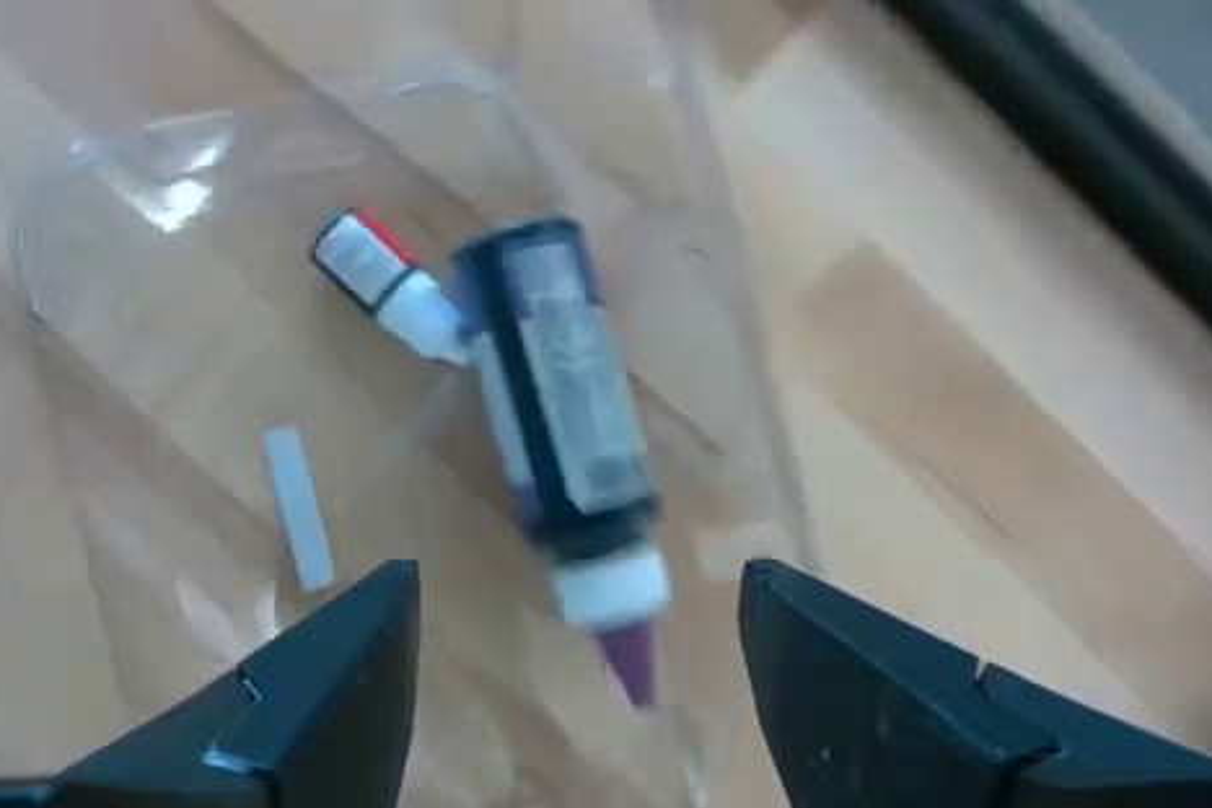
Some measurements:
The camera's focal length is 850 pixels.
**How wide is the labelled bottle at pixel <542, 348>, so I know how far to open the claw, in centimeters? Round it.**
About 3 centimeters.

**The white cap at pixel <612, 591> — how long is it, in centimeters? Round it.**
Best guess, 3 centimeters.

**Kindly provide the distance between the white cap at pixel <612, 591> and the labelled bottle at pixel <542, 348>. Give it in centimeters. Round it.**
About 6 centimeters, straight-line.

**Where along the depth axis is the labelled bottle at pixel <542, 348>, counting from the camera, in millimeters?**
Estimated at 191 millimeters.

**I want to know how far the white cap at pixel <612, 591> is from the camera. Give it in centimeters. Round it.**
20 centimeters or so.

